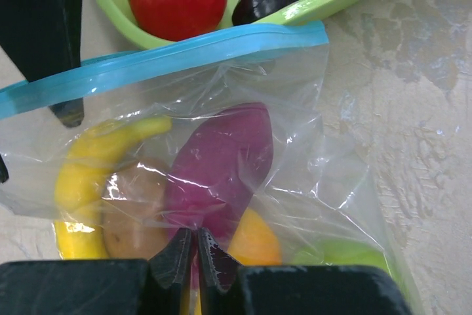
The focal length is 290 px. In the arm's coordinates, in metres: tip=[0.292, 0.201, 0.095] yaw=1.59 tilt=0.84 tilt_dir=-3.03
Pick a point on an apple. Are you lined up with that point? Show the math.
Apple: pixel (176, 20)
Spot straight below the gripper: (205, 215)
Offset right in the picture ≈ -0.015 m
Offset up in the picture ≈ 0.137 m
Picture right, in the arm's axes = (cos(yaw), sin(yaw)) = (cos(1.59), sin(1.59)) = (-0.019, 1.000)
Picture up, in the arm's axes = (-sin(yaw), cos(yaw)) = (-1.000, -0.019)
Move = offset right * picture right + offset up * picture up = -0.015 * (-0.019, 1.000) + 0.137 * (-1.000, -0.019) = (-0.137, -0.018) m
New position = tip + move = (0.292, 0.201) + (-0.137, -0.018) = (0.155, 0.183) m
Length of the move = sqrt((-0.137)^2 + (-0.018)^2) = 0.138 m
Lined up (within 0.02 m)? 0.138 >= 0.02, so no
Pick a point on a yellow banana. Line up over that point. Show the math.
Yellow banana: pixel (98, 150)
Spot straight below the gripper: (205, 215)
Offset right in the picture ≈ -0.078 m
Offset up in the picture ≈ 0.052 m
Picture right, in the arm's axes = (cos(yaw), sin(yaw)) = (cos(1.59), sin(1.59)) = (-0.019, 1.000)
Picture up, in the arm's axes = (-sin(yaw), cos(yaw)) = (-1.000, -0.019)
Move = offset right * picture right + offset up * picture up = -0.078 * (-0.019, 1.000) + 0.052 * (-1.000, -0.019) = (-0.051, -0.079) m
New position = tip + move = (0.292, 0.201) + (-0.051, -0.079) = (0.241, 0.122) m
Length of the move = sqrt((-0.051)^2 + (-0.079)^2) = 0.094 m
Lined up already (within 0.02 m)? 0.094 >= 0.02, so no
